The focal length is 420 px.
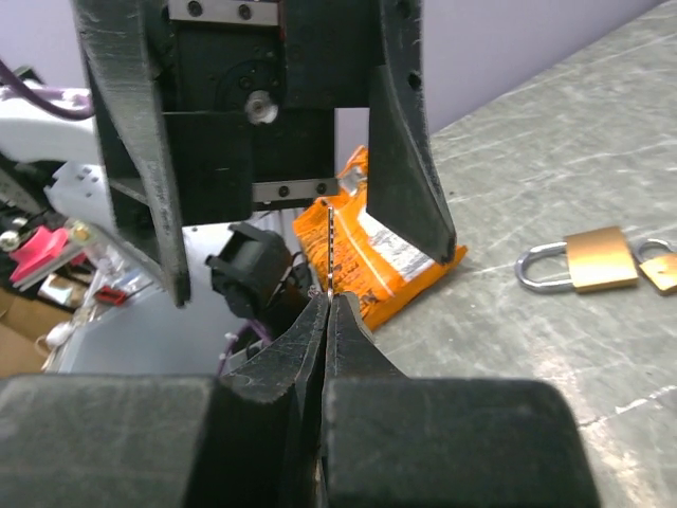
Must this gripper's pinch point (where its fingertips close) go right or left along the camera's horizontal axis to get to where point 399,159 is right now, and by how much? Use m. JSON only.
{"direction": "right", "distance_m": 0.027}

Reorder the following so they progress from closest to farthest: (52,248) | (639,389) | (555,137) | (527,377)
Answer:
(639,389) < (527,377) < (555,137) < (52,248)

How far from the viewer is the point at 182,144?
17.4 cm

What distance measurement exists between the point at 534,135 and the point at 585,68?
0.164 meters

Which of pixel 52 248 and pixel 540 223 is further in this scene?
pixel 52 248

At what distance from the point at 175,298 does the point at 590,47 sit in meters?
0.772

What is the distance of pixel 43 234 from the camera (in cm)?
119.3

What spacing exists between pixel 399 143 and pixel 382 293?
1.027 feet

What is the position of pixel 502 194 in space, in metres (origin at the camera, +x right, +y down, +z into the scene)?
(0.199, -0.073, 0.527)

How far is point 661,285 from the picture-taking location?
353mm

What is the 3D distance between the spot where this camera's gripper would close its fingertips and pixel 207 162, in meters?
0.085

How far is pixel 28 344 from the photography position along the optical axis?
2.007 m

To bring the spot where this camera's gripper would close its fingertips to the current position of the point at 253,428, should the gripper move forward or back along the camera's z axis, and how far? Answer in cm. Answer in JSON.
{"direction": "back", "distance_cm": 10.3}

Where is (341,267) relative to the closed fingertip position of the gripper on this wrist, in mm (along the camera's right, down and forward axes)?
(-1, 1, 371)

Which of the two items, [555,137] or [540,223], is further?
[555,137]

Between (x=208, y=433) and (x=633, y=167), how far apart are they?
54.7cm

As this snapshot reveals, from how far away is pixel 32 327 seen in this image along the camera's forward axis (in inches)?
80.50

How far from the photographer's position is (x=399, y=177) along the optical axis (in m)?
0.172

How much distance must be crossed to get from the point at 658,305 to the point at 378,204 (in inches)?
11.82

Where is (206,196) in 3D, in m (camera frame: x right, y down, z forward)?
(-0.062, -0.025, 0.185)

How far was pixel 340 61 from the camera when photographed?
0.613 feet

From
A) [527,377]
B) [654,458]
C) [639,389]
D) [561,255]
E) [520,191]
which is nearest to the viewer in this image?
[654,458]

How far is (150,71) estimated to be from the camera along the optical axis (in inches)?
5.66

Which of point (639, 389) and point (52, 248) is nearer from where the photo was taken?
point (639, 389)

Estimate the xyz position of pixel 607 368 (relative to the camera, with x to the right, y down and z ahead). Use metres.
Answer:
(0.212, 0.095, 0.334)

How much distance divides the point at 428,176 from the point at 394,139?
0.025m

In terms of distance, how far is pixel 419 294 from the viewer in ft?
1.575
